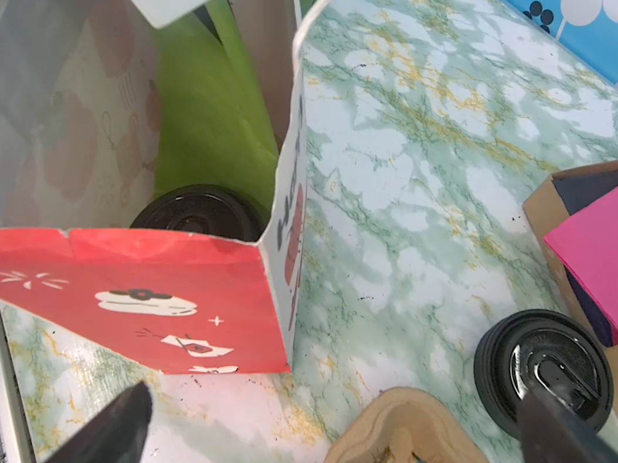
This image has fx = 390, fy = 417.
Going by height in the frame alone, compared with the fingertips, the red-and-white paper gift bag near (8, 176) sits higher.
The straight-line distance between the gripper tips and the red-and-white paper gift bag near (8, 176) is 6.5 in.
